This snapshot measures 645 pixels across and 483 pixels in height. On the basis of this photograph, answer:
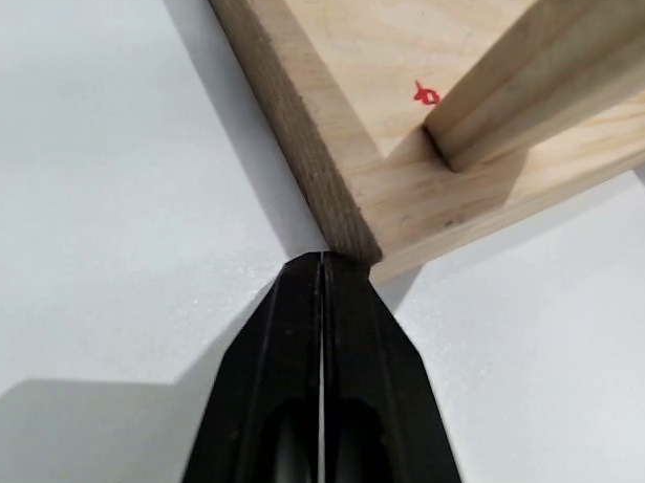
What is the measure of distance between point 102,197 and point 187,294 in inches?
1.49

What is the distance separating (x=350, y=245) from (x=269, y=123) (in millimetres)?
60

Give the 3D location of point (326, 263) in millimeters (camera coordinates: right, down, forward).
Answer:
(1, 6, 84)

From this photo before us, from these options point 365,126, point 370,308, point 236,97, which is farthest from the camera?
point 236,97

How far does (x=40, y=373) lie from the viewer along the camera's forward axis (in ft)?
0.24

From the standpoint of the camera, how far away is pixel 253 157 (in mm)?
111

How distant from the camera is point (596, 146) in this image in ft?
0.42

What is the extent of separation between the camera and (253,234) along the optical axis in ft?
0.33

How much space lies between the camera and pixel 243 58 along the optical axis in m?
0.12

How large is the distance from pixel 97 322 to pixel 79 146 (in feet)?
0.18

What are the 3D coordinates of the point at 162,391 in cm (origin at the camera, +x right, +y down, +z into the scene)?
(-4.0, 3.8, 7.8)

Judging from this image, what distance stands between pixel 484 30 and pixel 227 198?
0.13 m

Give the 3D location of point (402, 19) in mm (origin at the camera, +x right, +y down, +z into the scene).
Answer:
(30, -84, 123)

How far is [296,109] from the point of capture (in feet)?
0.30

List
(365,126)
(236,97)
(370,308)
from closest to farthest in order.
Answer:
1. (370,308)
2. (365,126)
3. (236,97)

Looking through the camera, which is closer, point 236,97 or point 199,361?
point 199,361

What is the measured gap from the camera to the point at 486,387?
109mm

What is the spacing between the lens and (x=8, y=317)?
0.248 feet

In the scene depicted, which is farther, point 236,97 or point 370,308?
point 236,97

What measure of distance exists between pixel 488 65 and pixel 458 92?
1.1cm

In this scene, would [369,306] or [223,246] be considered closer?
[369,306]

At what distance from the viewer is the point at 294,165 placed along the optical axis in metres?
0.11

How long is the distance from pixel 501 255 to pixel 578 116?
0.07 meters
